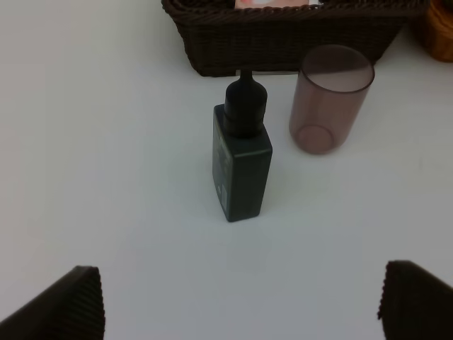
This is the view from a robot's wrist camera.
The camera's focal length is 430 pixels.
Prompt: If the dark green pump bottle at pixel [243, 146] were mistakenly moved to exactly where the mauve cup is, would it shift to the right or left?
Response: Right

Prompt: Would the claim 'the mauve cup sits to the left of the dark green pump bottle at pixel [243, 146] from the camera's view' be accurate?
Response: No

